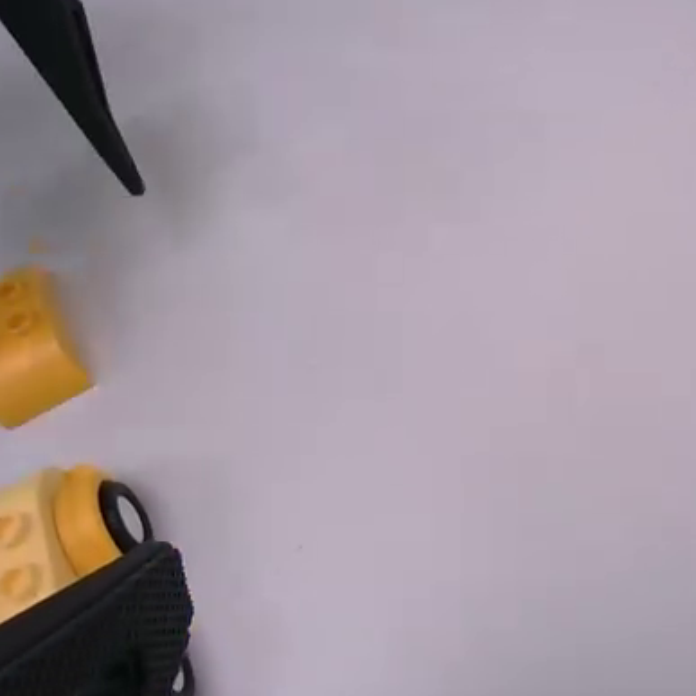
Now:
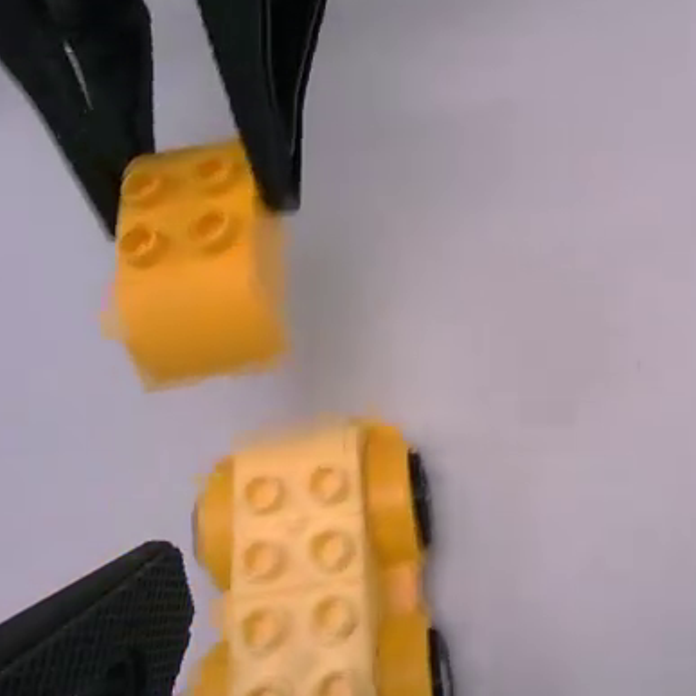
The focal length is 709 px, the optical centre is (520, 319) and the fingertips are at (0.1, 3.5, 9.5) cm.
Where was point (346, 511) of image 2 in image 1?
[30, 546]
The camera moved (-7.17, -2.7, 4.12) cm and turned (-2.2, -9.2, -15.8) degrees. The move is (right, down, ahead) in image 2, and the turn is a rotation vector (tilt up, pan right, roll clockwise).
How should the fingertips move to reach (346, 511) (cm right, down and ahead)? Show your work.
Same point in image 1: (30, 546)
Lens distortion: small
With the camera's turn undone = (30, 546) rotated by (2.2, 9.2, 15.8) degrees = (151, 385)
Shift in x = 151 - 346 = -195 px
Pixels from centre = 151 - 520 = -369 px
Depth = (focal length * move right - pixels from centre * move ahead) / shift = (709 * (-7.17) - (-369) * 4.12) / (-195) = (-5083.53 - (-1520.28)) / (-195) = -3563.25 / (-195) = 18.3 cm
Right of the camera = (x - centre x) * depth / focal length = (346 - 520) * 18.3 / 709 = -4.5 cm
Down from the camera = (y - centre y) * depth / focal length = (511 - 319) * 18.3 / 709 = 5.0 cm
Offset = (right, down, depth) - fingertips = (-4.5, 5.0, 18.3) - (0.1, 3.5, 9.5) = (-4.6, 1.5, 8.8) cm
Between the fingers? no
